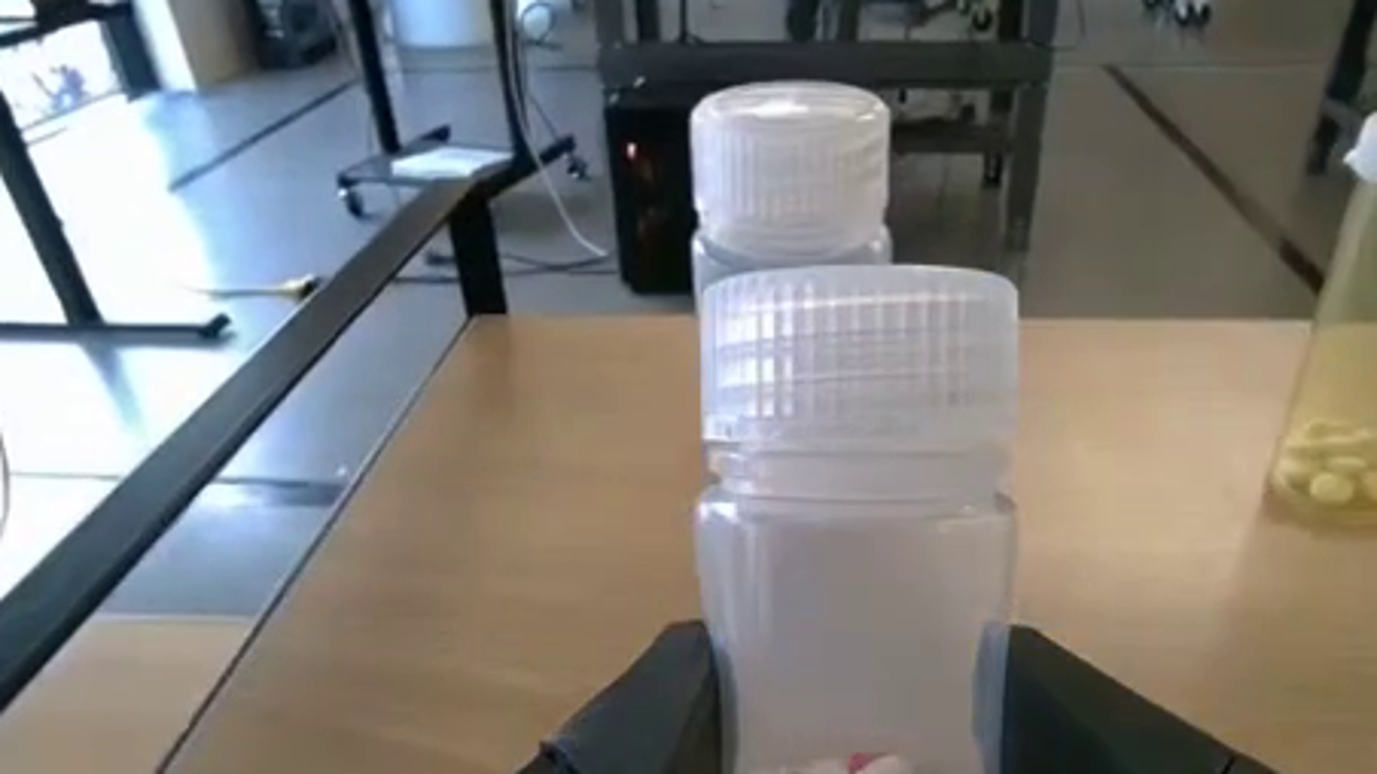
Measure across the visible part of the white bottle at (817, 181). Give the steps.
Physical span ≈ 3.1 cm
Edges: (693, 185), (888, 180)
Span in pixels = √((888 − 693)² + (185 − 180)²) = 195 px
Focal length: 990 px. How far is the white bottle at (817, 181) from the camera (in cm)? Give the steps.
Depth = focal length × physical span ÷ span in pixels = 990 × 3.1 ÷ 195 = 15.7 cm
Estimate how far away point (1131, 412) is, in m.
0.20
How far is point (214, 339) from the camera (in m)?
2.51
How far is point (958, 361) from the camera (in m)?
0.09
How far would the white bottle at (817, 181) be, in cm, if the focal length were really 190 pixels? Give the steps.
Depth = focal length × physical span ÷ span in pixels = 190 × 3.1 ÷ 195 = 3.0 cm
